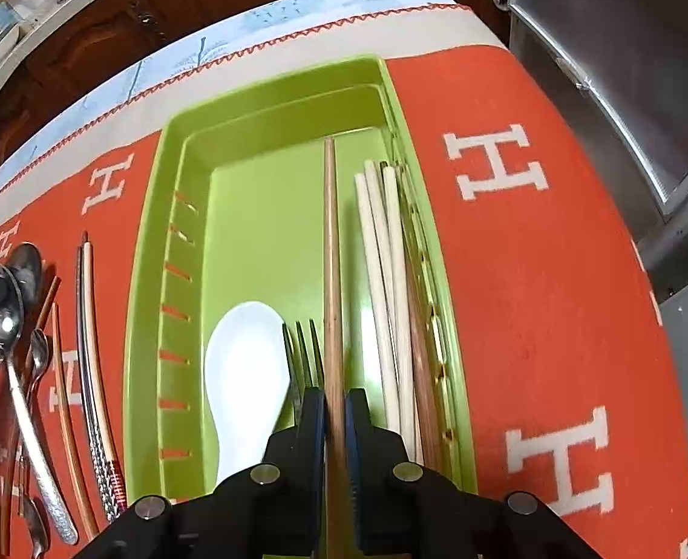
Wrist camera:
**Question:** What distance separates the spot at pixel (355, 257) from the camera, in meters? Tell me briefly.
**Answer:** Around 0.17 m.

**Question:** Which would the camera see as farther away: the spot at pixel (286, 330) or the spot at pixel (139, 141)? Answer in a sentence.
**Answer:** The more distant is the spot at pixel (139, 141).

**Question:** If you measured from the camera, would the spot at pixel (468, 480) or the spot at pixel (58, 254) be closer? Answer in a sentence.
**Answer:** Pretty sure it's the spot at pixel (468, 480).

**Question:** Is the spot at pixel (440, 375) located more distant from the camera compared to the spot at pixel (285, 483)?
**Answer:** yes

**Question:** Kindly provide the distance between the spot at pixel (355, 257) and the spot at pixel (58, 254). Give it in meters. Tell me briefly.
**Answer:** Around 0.23 m, point to point.

